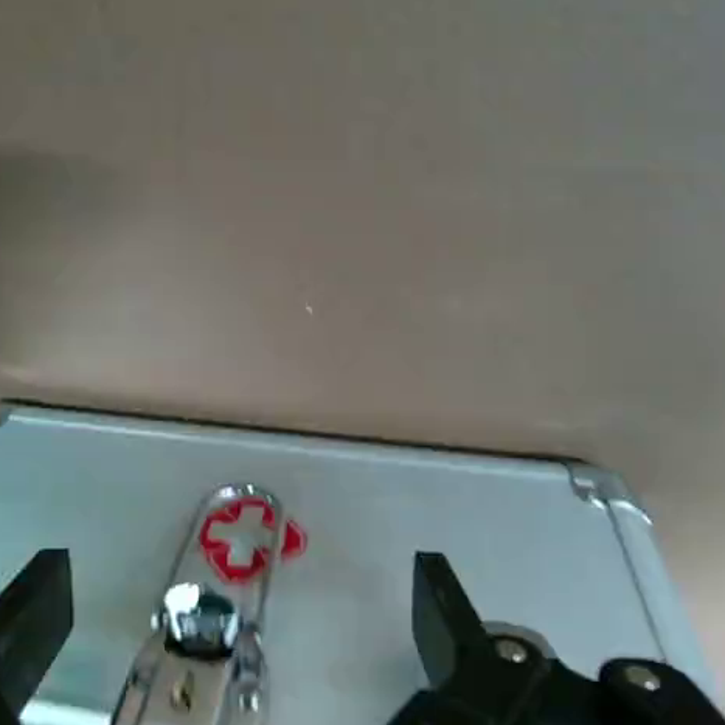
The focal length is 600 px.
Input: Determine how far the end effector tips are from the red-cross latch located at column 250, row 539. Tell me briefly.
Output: The red-cross latch located at column 250, row 539 is 0.019 m away.
